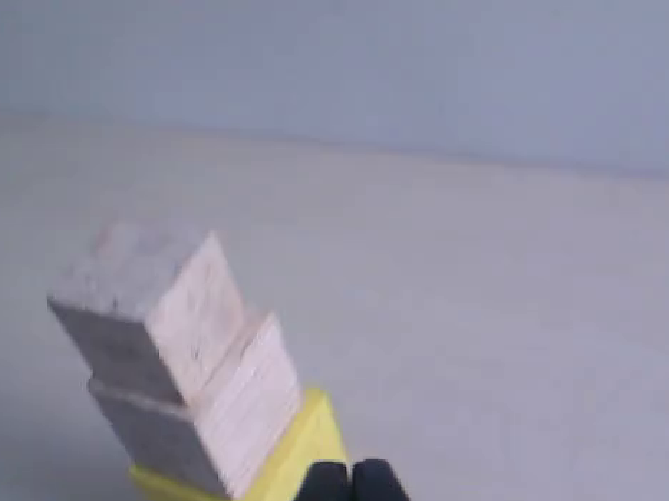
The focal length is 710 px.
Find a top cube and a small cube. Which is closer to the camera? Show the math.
Top cube: pixel (150, 307), depth ≈ 20.6 cm
Small cube: pixel (210, 444), depth ≈ 24.2 cm
Depths: 20.6 < 24.2
Closer to the camera: top cube
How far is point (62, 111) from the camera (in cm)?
83.5
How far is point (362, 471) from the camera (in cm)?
11.1
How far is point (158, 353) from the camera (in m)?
0.215
